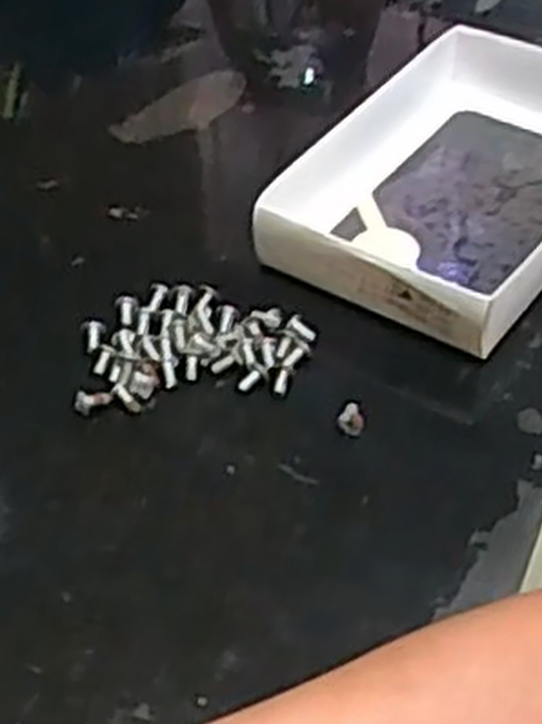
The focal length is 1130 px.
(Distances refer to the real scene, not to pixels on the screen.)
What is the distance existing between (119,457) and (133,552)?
0.052 m

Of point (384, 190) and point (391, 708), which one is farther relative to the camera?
point (384, 190)

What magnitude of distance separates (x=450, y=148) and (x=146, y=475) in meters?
0.280

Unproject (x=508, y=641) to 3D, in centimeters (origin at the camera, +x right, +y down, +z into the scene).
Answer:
(7.7, 9.1, 36.9)

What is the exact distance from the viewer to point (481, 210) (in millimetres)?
622

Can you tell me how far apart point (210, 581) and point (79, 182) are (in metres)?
0.273

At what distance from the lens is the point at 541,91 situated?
0.666m

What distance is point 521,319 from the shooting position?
56.0 centimetres

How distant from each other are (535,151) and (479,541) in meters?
0.277

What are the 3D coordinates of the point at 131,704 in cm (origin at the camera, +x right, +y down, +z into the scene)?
(-5.2, 12.8, 41.9)

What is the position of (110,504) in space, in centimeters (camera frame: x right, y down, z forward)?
(-7.0, 6.2, 48.6)

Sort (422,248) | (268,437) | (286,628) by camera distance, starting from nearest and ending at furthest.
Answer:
(286,628) < (268,437) < (422,248)

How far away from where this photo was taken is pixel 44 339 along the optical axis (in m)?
0.556

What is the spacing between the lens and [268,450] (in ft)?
1.647

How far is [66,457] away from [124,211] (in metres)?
0.169

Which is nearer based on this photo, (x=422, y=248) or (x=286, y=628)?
(x=286, y=628)

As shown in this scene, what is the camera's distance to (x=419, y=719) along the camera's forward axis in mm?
356

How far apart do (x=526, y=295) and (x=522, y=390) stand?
0.056 meters

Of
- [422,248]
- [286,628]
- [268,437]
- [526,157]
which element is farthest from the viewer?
[526,157]

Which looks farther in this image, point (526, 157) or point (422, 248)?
point (526, 157)

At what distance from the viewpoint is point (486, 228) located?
0.613 metres

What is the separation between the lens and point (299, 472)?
0.496m

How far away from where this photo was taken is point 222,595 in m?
0.453
